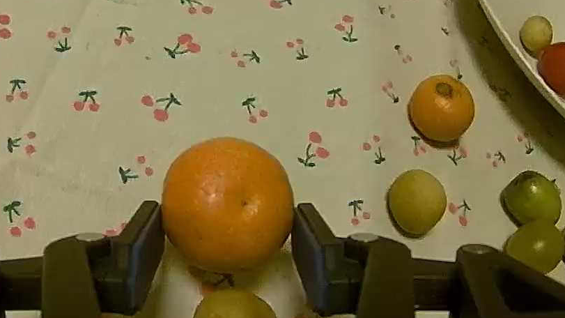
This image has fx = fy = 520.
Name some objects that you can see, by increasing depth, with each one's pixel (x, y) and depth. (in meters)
1. yellow-green round fruit: [416, 201], 0.206 m
2. green round fruit: [538, 245], 0.212 m
3. green round fruit: [531, 196], 0.230 m
4. yellow-green round fruit: [536, 33], 0.315 m

